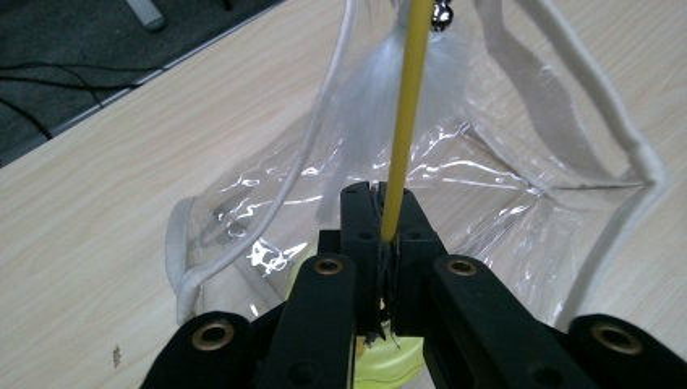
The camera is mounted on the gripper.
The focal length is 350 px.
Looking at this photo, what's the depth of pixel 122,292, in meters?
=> 0.297
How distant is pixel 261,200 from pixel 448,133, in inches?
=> 7.4
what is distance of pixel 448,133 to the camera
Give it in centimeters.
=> 34.0
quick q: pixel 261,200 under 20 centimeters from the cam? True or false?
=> false
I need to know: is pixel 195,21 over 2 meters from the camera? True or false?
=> false
